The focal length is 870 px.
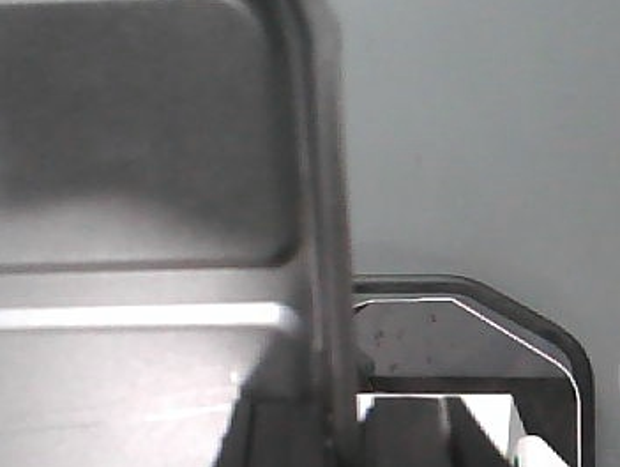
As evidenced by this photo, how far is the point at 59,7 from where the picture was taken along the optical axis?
0.121 meters

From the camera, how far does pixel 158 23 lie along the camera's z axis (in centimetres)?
12.1

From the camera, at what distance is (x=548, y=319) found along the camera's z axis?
1.064 meters

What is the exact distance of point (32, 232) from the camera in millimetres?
125

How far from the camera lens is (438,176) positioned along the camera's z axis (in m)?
0.938

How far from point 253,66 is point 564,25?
852mm

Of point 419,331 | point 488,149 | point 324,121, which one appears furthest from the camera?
point 419,331

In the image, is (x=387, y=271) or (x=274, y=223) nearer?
(x=274, y=223)

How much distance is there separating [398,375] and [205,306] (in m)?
1.081

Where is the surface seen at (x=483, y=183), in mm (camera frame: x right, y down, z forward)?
(185, -54, 923)

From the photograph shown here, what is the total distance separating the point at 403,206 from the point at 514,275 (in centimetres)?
14.2

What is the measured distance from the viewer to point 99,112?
123mm

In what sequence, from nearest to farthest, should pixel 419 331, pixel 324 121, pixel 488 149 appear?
pixel 324 121 → pixel 488 149 → pixel 419 331

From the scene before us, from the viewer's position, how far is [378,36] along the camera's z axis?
3.101ft

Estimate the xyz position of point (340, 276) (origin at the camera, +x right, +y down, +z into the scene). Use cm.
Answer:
(0.4, 0.6, 12.5)

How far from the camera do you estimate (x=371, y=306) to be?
1198 millimetres

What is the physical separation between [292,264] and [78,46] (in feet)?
0.141

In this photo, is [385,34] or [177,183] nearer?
[177,183]

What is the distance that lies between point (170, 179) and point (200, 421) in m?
0.037

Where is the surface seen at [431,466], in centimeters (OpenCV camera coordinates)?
(1.3, 2.4, 9.2)

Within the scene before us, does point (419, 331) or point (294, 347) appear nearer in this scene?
point (294, 347)

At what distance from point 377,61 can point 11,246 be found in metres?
0.855

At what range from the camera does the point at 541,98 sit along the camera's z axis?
899 mm
